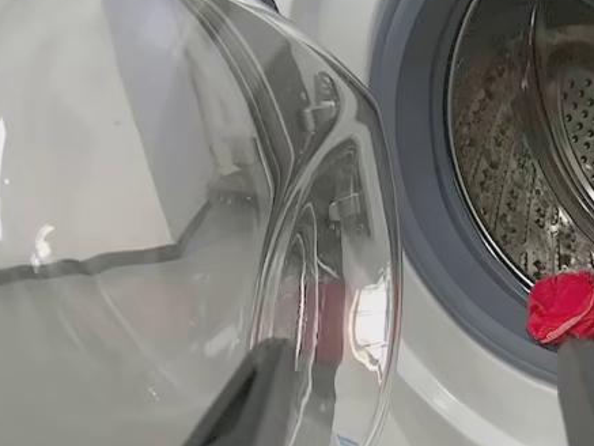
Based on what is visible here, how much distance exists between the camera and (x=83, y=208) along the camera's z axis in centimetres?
26.1

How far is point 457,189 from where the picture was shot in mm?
540

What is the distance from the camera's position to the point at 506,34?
64.4 cm

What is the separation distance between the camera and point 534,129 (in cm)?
71.4

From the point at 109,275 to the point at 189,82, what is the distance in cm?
9.3

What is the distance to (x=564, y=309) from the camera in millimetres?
453

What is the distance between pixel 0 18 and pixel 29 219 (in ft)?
0.235

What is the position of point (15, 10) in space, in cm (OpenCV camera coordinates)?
(-10.0, -7.6, 25.5)

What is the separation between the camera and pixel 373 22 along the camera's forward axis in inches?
18.36

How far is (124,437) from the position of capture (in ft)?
0.888

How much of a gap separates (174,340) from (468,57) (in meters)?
0.349

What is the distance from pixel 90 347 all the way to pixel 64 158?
0.071 meters

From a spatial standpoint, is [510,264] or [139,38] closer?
[139,38]

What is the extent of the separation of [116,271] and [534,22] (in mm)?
558

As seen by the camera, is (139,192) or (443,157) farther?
(443,157)

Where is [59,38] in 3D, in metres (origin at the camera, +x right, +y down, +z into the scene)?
(-0.088, -0.069, 0.264)

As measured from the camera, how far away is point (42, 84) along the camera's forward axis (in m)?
0.256

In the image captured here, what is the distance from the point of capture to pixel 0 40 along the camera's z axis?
24.8cm

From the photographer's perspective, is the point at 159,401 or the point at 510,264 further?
the point at 510,264

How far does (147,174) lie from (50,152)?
0.041 metres

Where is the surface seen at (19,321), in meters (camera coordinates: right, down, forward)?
(-0.095, 0.034, 0.243)
